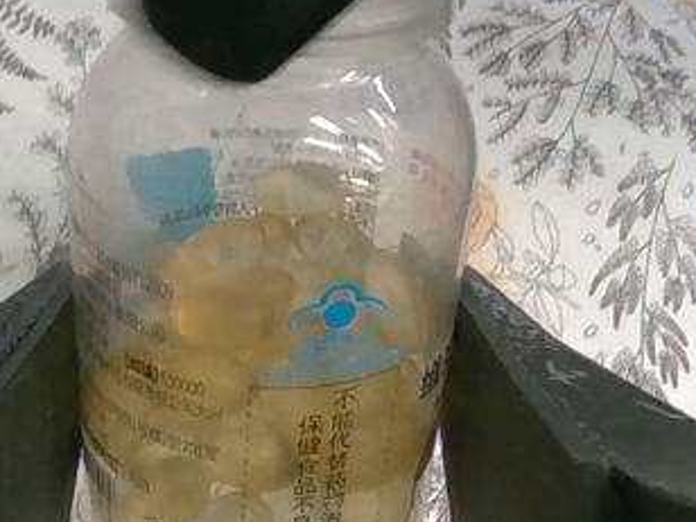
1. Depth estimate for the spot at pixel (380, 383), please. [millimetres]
The depth is 114 millimetres.
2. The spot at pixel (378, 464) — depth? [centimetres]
Looks like 12.1 centimetres.
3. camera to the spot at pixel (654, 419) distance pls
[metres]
The depth is 0.093 metres.
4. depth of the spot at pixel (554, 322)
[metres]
It's about 0.335 metres away.
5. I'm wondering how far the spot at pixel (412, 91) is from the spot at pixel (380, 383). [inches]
Roughly 1.3 inches in a straight line.
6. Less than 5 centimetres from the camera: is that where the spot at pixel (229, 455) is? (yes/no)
no
